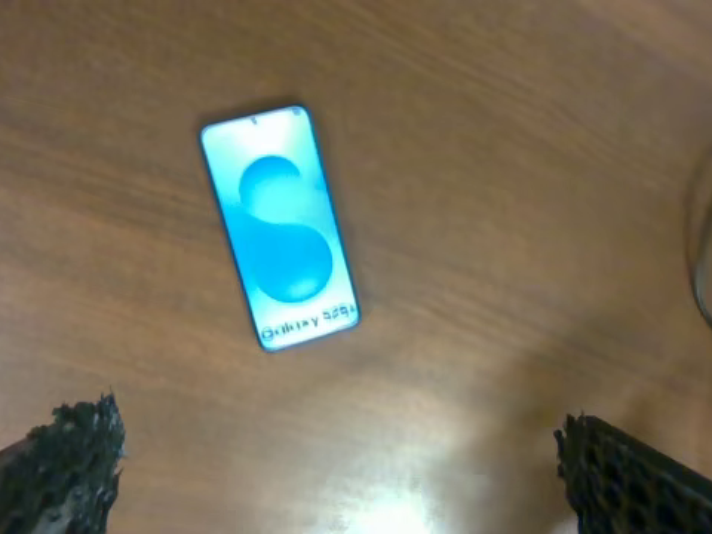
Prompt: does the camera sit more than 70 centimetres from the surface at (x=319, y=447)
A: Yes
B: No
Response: B

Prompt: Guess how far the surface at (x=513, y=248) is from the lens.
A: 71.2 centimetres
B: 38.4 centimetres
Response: B

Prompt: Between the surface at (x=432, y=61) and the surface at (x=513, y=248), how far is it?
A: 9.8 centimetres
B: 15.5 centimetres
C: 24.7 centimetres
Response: B

